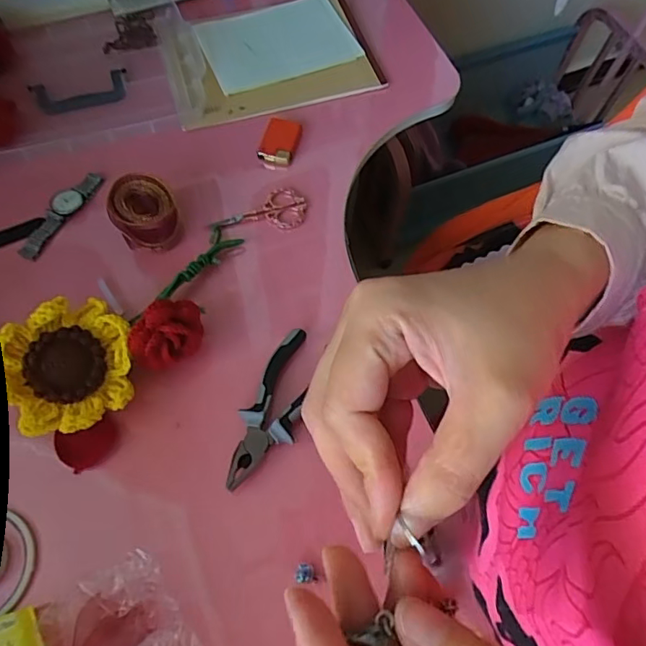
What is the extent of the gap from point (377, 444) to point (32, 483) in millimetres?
378

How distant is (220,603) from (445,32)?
135.4cm

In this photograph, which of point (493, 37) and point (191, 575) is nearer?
point (191, 575)

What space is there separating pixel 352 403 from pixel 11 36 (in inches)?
29.87

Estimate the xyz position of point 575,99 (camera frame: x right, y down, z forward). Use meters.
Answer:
(0.734, -0.650, 1.513)

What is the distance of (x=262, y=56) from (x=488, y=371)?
666mm

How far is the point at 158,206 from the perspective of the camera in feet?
1.720

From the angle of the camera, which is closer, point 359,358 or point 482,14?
point 359,358

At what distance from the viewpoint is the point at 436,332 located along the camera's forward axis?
0.181 metres

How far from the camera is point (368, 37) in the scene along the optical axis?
75.8 cm

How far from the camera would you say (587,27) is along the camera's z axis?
4.579ft

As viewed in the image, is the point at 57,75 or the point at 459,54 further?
the point at 459,54

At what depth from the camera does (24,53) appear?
0.667 m

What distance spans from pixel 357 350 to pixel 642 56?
152.1cm

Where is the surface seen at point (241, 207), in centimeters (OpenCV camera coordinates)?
(-17.0, -24.2, 108.9)

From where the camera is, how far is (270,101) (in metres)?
0.643

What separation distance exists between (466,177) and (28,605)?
114.7 centimetres

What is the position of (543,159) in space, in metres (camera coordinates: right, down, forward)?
(0.540, -0.402, 1.278)

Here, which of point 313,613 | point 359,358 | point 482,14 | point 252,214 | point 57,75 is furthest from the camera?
point 482,14

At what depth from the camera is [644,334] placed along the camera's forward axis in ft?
0.685

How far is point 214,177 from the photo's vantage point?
100.3cm

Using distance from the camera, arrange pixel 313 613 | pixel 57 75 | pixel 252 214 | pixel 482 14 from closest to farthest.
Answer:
pixel 313 613 → pixel 252 214 → pixel 57 75 → pixel 482 14

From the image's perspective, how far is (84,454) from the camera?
44.9cm
